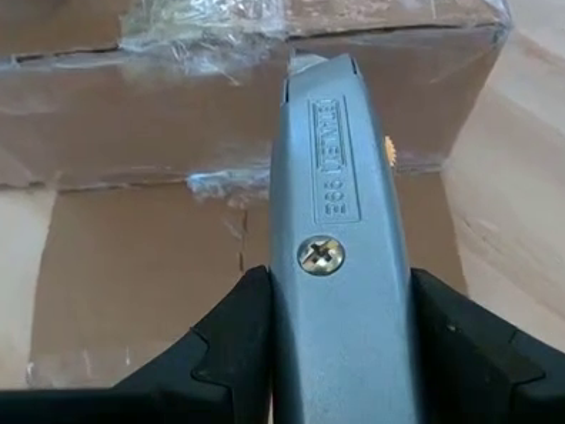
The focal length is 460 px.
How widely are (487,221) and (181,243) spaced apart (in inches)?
5.99

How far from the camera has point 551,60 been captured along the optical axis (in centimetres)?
25.9

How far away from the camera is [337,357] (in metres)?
0.079

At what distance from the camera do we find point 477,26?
0.150 m

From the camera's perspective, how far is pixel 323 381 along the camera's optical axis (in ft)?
0.254

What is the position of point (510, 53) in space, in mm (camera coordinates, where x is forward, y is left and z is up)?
(265, -133, 93)

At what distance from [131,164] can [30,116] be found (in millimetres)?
50

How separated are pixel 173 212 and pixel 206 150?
0.144 feet

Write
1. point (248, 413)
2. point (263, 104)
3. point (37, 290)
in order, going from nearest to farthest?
point (248, 413), point (263, 104), point (37, 290)

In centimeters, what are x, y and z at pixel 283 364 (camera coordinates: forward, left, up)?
(8.2, 0.0, -2.7)

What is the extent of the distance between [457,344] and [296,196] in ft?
0.148

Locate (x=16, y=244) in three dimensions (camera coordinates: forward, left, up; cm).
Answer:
(24.3, 13.7, -1.7)

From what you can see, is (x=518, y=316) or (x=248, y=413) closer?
(x=248, y=413)

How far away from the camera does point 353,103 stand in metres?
0.116

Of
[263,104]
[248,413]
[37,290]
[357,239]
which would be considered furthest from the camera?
[37,290]

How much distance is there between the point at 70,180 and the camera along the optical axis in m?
0.242

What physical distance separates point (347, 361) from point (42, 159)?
7.75 inches

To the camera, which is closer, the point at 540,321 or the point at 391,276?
the point at 391,276

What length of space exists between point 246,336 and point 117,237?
0.606 feet

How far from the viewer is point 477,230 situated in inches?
8.77

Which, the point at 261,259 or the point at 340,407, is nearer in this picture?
the point at 340,407

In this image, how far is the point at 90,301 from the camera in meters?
0.226

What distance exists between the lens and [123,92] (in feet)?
0.584
